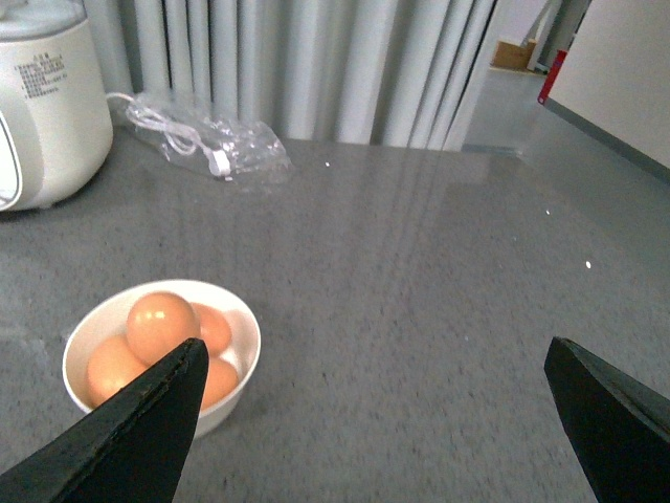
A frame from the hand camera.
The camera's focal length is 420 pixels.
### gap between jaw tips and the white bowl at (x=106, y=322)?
The gap from the gripper tips to the white bowl is around 0.250 metres.

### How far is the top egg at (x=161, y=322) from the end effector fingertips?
Straight-line range from the fingertips to the top egg at (x=161, y=322): 0.183 metres.

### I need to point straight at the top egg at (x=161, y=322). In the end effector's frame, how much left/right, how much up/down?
The in-plane displacement from the gripper axis to the top egg at (x=161, y=322) amounts to 0.111 metres to the left and 0.087 metres down.

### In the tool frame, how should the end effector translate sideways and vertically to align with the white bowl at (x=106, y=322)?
Aligning the claw with the white bowl at (x=106, y=322) in the tool frame takes 0.167 metres to the left and 0.112 metres down.

